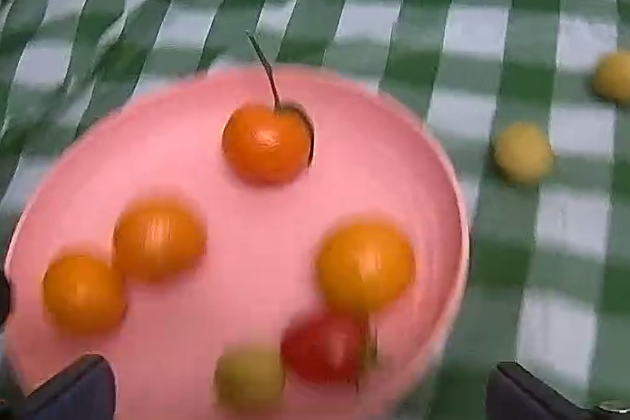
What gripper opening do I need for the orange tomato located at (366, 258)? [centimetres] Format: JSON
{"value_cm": 3.7}

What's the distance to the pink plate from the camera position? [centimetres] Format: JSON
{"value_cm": 29.7}

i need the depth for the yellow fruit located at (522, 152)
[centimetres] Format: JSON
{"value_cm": 28.7}

